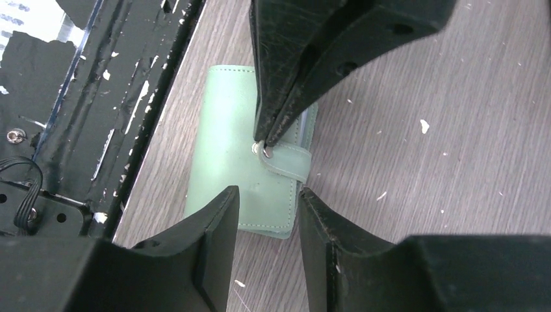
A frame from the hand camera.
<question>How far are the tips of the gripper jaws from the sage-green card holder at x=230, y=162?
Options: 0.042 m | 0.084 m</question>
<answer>0.042 m</answer>
